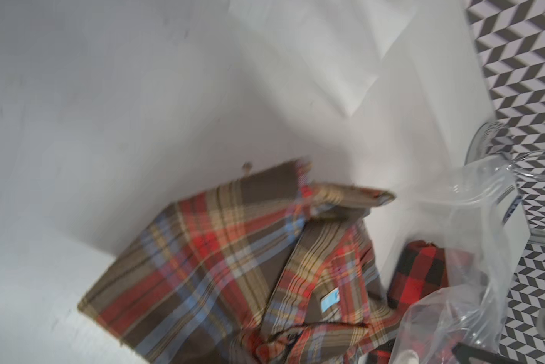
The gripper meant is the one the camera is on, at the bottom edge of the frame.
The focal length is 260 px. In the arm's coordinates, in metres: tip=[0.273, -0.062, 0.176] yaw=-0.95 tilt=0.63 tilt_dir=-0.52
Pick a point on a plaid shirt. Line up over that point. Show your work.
Plaid shirt: pixel (240, 292)
Where the gripper would land: (170, 260)
Offset right in the image ≈ 0.059 m
Offset up in the image ≈ -0.043 m
Image right, in the arm's axes = (cos(yaw), sin(yaw)) = (cos(-0.95), sin(-0.95)) = (0.582, -0.813)
Image up, in the arm's axes = (-sin(yaw), cos(yaw)) = (0.813, 0.582)
Move = offset right × image right + offset up × image up = 0.059 × (0.582, -0.813) + (-0.043) × (0.813, 0.582) = (-0.001, -0.073) m
Goal = tip + move = (0.273, -0.062) + (-0.001, -0.073) = (0.272, -0.135) m
Distance to move = √((-0.001)² + (-0.073)²) = 0.073 m
Already lined up (within 0.02 m)? 0.073 ≥ 0.02, so no
